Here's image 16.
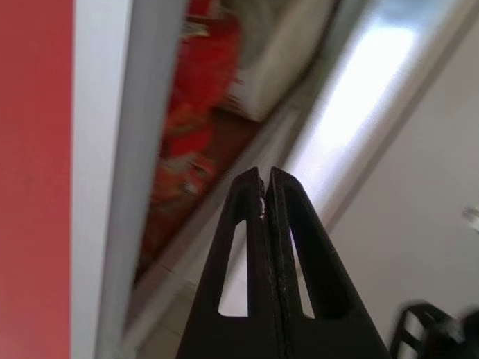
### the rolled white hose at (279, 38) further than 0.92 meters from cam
No

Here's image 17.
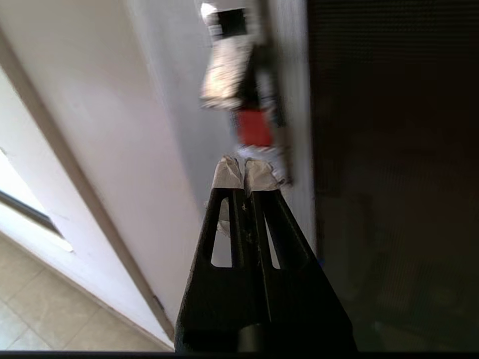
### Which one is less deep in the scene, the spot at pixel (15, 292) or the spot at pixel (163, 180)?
the spot at pixel (163, 180)

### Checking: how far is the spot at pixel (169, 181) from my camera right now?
I'd say 0.583 meters.

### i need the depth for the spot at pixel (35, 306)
It's 1.740 meters away.

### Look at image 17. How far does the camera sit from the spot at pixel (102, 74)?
It's roughly 0.494 meters from the lens.

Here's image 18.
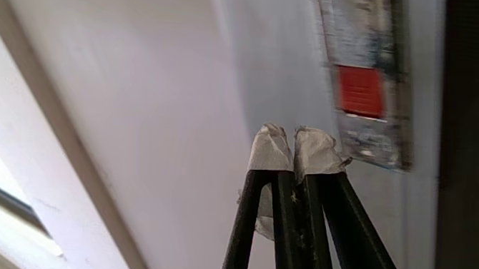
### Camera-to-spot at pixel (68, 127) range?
0.831 meters or so.

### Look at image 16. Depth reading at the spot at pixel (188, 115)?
The depth is 0.430 meters.

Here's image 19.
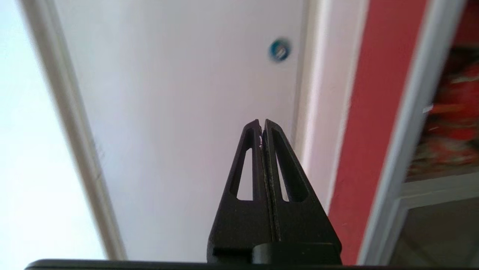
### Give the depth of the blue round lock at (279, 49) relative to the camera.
It's roughly 0.578 meters from the lens.

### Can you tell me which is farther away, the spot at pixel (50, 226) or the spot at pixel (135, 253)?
Probably the spot at pixel (135, 253).

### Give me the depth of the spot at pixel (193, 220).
0.720 meters from the camera.

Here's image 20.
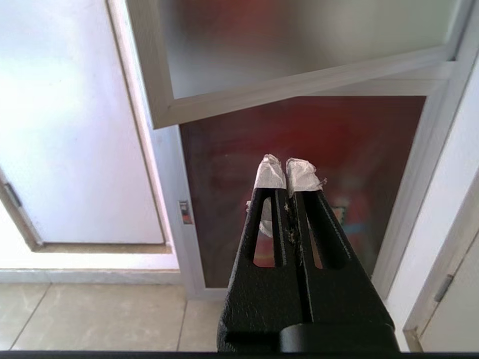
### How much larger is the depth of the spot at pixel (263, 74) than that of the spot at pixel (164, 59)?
My estimate is 0.074 meters.

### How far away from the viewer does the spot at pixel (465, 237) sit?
Estimated at 0.691 meters.

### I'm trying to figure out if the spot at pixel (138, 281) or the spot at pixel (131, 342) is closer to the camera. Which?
The spot at pixel (131, 342).

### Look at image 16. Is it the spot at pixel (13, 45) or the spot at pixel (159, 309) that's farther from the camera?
The spot at pixel (159, 309) is the farther one.

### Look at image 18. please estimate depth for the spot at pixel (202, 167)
About 0.615 meters.

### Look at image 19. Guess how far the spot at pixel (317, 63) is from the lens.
Maybe 0.588 meters.

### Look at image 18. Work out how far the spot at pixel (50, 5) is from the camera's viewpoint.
Somewhere near 0.635 meters.

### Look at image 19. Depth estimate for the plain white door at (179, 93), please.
0.573 meters.

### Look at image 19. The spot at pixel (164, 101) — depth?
About 0.572 meters.

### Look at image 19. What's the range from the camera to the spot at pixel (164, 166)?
Its depth is about 0.634 meters.

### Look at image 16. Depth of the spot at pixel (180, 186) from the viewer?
The spot at pixel (180, 186) sits about 0.517 meters away.

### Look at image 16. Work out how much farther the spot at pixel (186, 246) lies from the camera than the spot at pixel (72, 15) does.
Roughly 0.330 meters.

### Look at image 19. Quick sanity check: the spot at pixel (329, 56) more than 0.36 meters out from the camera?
Yes

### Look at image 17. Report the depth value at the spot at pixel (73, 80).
About 0.548 meters.

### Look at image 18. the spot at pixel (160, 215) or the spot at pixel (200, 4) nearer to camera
The spot at pixel (200, 4) is closer to the camera.

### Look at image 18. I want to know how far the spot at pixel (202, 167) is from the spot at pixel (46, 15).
They're about 0.309 meters apart.

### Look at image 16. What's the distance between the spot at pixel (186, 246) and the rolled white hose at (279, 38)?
That's roughly 0.284 meters.

